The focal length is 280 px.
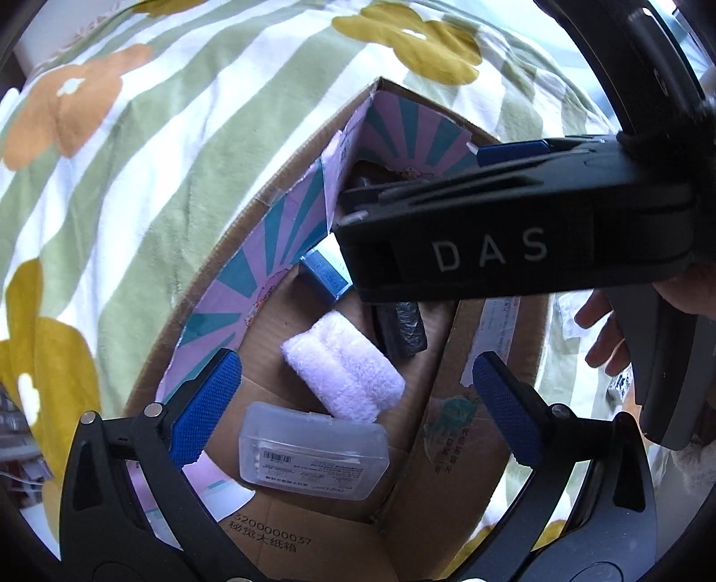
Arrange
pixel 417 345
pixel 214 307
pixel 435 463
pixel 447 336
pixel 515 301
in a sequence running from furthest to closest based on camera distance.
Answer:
pixel 447 336 → pixel 417 345 → pixel 515 301 → pixel 435 463 → pixel 214 307

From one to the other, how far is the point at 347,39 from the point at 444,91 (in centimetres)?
15.3

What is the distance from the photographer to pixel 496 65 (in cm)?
34.6

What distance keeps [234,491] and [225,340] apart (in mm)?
103

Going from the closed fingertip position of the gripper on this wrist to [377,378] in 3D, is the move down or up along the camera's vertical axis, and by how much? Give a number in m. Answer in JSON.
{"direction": "down", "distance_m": 0.029}

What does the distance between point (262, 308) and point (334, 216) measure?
95 mm

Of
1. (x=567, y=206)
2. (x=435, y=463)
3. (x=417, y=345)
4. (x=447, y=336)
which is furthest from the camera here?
(x=447, y=336)

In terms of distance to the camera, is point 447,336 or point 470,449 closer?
point 470,449

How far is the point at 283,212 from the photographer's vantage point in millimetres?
139

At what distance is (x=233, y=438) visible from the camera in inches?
6.20

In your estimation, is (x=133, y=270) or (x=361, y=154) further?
(x=361, y=154)

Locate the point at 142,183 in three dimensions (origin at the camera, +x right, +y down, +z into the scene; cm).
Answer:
(-20.3, -8.6, 18.8)

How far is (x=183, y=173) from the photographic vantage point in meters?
0.21

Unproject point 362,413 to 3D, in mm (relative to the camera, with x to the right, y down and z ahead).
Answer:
(2, 87, 158)

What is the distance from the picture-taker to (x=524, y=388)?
7.8 cm

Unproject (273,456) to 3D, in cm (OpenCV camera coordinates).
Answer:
(-4.7, 10.1, 12.3)

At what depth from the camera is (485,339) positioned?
16.9 centimetres

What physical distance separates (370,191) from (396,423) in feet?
0.56

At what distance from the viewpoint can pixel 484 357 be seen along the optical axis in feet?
0.33

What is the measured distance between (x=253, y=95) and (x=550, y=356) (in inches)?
17.30

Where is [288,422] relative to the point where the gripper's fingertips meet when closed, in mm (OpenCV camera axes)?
(-40, 49, 7)

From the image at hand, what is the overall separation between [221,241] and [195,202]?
0.438 ft

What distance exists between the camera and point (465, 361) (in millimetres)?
174

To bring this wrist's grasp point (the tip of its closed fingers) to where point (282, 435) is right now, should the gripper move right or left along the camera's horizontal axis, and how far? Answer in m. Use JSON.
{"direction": "left", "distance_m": 0.042}

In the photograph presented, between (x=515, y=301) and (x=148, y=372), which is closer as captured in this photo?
(x=148, y=372)

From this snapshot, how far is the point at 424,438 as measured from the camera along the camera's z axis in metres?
0.17

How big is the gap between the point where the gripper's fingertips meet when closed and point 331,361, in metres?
0.04
